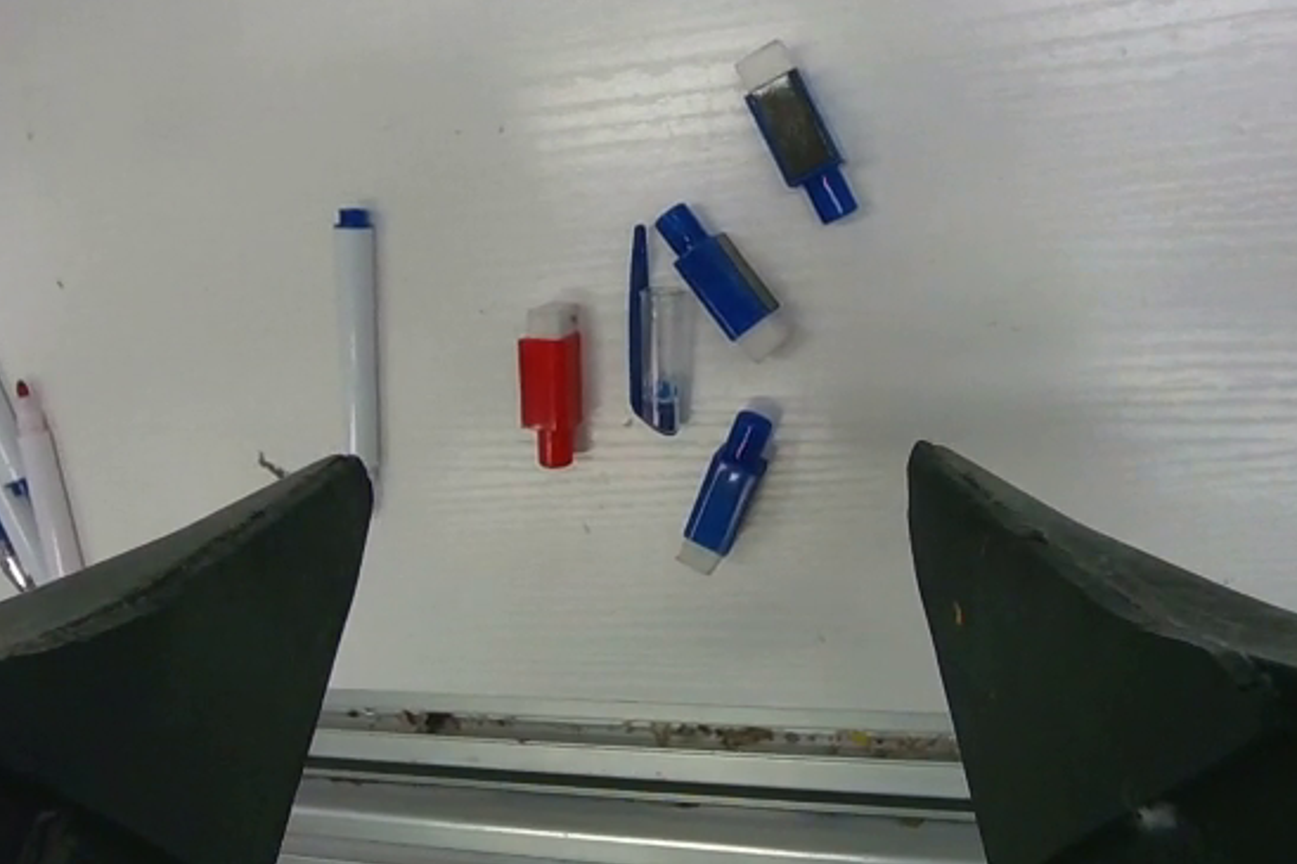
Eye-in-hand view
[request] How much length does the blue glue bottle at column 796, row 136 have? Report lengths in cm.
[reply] It comes to about 4.0 centimetres.
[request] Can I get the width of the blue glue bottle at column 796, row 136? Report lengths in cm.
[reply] Roughly 1.2 centimetres.
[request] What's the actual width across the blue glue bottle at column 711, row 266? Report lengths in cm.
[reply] About 1.3 centimetres across.
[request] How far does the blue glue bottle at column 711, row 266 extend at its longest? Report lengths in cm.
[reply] close to 4.0 centimetres
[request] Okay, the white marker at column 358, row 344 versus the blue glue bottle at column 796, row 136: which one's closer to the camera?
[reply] The blue glue bottle is the nearer one.
